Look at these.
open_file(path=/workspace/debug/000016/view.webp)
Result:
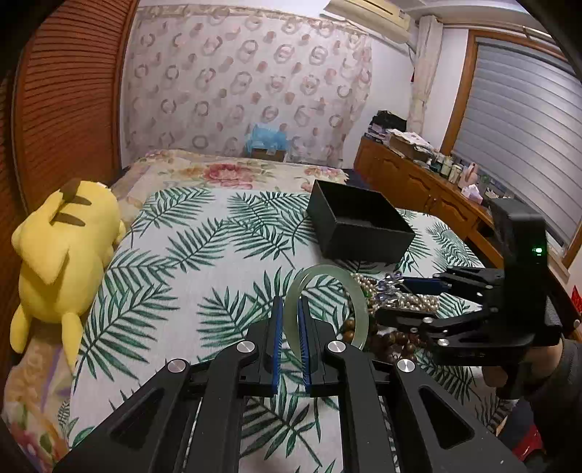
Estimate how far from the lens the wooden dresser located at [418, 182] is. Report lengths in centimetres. 147
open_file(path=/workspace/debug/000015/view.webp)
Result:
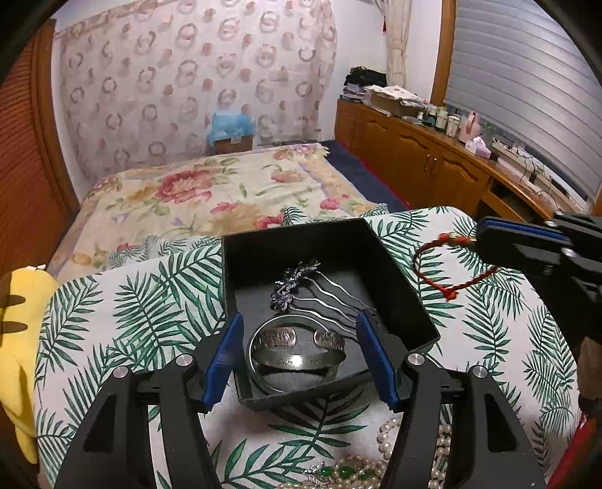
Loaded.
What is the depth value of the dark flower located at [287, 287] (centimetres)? 20
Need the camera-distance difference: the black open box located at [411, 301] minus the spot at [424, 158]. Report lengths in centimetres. -106
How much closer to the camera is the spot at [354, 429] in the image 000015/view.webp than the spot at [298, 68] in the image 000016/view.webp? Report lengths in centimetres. 142
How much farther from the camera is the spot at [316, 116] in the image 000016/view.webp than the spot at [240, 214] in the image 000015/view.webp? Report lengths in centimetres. 114
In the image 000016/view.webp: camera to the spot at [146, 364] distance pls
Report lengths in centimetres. 14
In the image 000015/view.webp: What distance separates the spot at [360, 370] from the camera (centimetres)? 16
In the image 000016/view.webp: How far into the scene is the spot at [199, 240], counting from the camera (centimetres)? 27
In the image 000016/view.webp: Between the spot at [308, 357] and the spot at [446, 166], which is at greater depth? spot at [446, 166]
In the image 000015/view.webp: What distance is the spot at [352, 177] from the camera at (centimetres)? 102
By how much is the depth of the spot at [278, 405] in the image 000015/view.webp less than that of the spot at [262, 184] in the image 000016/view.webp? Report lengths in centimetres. 99
